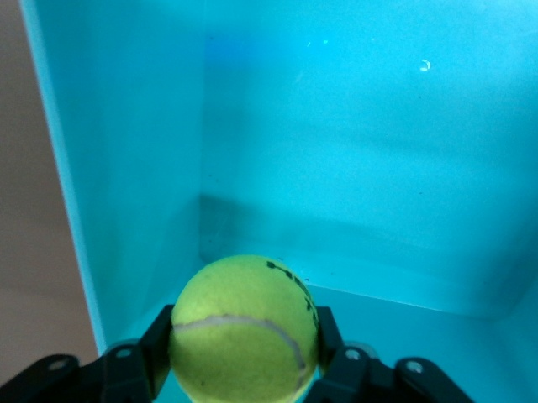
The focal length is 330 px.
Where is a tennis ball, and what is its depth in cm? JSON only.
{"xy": [244, 346], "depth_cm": 12.1}
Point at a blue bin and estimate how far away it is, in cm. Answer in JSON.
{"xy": [348, 140], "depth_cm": 18.6}
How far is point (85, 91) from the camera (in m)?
0.099
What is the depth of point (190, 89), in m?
0.167
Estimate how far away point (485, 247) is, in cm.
20.5
